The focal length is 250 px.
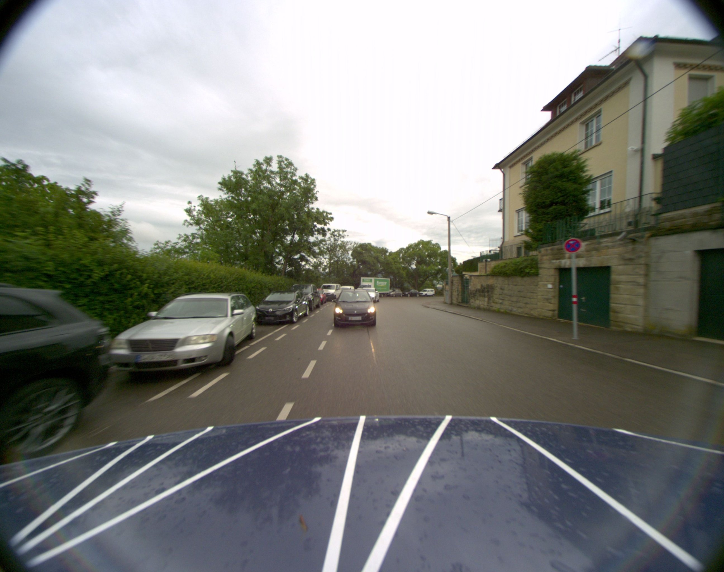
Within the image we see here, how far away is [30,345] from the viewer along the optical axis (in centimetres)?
248

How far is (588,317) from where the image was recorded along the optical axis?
940cm

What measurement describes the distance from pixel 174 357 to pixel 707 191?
12224 millimetres

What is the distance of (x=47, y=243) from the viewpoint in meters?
6.02

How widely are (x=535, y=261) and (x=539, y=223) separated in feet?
6.01

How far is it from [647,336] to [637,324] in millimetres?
388

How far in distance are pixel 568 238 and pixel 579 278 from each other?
2601mm

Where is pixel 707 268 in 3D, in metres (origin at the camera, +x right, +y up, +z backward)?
(8.48, 0.50, -6.27)

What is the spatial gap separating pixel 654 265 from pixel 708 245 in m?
1.19

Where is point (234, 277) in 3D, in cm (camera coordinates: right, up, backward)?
(-689, 60, -1362)

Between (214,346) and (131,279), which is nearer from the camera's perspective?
(214,346)

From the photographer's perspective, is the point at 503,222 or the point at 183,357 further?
the point at 503,222

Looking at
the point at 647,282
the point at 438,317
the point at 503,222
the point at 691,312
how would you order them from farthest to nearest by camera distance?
1. the point at 503,222
2. the point at 438,317
3. the point at 647,282
4. the point at 691,312

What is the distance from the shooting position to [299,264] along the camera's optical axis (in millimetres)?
29090

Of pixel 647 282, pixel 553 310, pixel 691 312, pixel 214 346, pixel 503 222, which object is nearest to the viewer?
pixel 214 346

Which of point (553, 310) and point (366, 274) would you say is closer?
point (553, 310)

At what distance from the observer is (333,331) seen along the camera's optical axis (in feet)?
31.8

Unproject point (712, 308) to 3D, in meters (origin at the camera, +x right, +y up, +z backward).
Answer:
(8.50, -0.49, -6.19)

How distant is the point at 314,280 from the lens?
3422 cm

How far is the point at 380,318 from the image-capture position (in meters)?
12.8

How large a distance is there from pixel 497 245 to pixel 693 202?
1642 centimetres

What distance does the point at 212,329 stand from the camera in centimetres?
511

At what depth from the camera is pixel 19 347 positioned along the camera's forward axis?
238 centimetres
